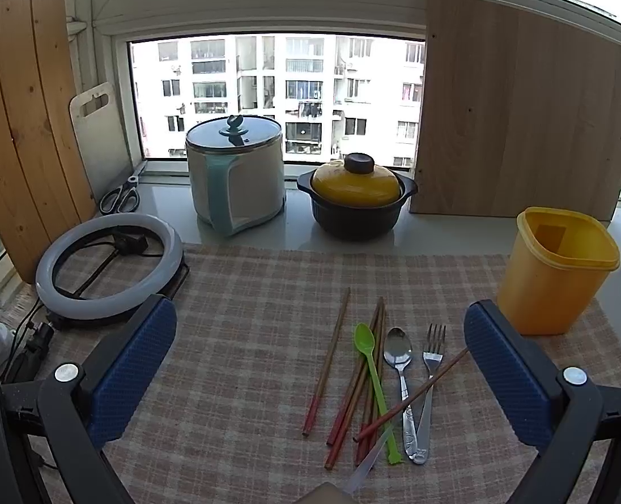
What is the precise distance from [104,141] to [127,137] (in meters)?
0.080

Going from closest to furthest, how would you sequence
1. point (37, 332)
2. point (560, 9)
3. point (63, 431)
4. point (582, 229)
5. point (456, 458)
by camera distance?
1. point (63, 431)
2. point (456, 458)
3. point (37, 332)
4. point (582, 229)
5. point (560, 9)

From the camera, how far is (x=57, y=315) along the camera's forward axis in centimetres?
37.0

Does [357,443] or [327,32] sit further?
[327,32]

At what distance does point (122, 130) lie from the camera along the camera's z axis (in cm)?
65.0

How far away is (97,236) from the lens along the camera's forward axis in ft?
1.741

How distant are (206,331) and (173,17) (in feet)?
1.761

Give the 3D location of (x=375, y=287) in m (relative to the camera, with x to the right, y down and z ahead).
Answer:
(0.091, 0.051, 0.482)

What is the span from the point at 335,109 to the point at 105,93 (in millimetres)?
482

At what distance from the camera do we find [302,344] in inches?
15.95

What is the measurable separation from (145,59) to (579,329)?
94.1 centimetres

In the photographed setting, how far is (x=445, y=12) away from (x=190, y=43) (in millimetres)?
494

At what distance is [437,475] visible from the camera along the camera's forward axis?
0.890 feet

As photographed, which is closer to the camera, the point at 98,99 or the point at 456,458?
the point at 456,458

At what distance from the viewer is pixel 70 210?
0.524 m

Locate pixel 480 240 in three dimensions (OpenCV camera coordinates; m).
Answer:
(0.302, -0.013, 0.571)

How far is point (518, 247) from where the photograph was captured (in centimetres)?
38.2

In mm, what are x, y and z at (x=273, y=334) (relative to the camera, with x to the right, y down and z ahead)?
(-45, 102, 416)

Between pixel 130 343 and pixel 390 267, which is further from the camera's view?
pixel 390 267

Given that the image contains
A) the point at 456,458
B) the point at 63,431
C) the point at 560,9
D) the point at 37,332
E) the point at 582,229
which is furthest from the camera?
the point at 560,9

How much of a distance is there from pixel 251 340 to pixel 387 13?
54.5cm

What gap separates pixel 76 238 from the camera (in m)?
0.504

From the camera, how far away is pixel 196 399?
338 mm
